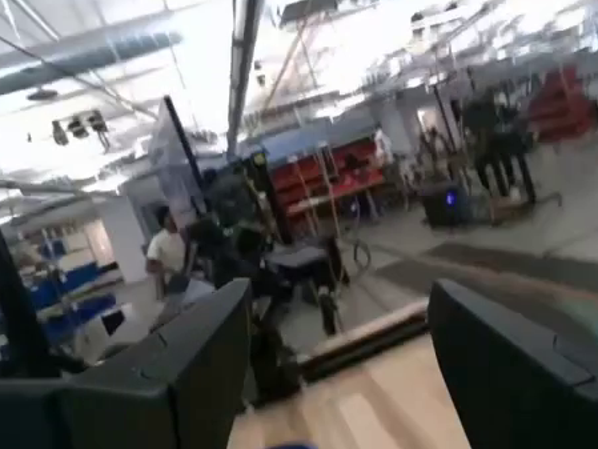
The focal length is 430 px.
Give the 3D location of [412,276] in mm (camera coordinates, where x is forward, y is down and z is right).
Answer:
(4436, 533, 1160)

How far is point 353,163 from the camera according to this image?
5.581m

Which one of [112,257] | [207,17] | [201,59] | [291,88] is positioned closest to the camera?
[207,17]

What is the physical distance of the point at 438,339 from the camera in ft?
0.325

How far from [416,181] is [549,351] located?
5735mm

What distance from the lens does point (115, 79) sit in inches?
173.00

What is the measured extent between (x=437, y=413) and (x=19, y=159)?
5.201m

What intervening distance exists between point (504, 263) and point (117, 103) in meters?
4.391

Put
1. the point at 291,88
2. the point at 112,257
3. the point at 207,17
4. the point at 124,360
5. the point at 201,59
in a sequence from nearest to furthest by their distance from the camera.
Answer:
the point at 124,360 → the point at 207,17 → the point at 201,59 → the point at 112,257 → the point at 291,88

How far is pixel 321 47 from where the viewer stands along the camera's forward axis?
5144 mm

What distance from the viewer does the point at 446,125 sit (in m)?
5.449

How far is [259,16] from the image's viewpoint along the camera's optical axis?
329.8cm

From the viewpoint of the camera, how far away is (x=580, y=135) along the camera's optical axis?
522.8 cm

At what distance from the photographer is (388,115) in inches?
218.37

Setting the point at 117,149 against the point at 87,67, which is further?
the point at 117,149

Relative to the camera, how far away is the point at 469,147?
5342mm

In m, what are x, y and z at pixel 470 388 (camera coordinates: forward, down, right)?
(0.084, 0.032, 0.034)

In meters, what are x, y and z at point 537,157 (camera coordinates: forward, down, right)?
(5.370, -0.829, 2.971)

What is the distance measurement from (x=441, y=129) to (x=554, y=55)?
1.555m

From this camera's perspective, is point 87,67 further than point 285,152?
No

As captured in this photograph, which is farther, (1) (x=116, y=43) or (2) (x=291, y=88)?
(2) (x=291, y=88)

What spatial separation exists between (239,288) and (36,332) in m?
0.806
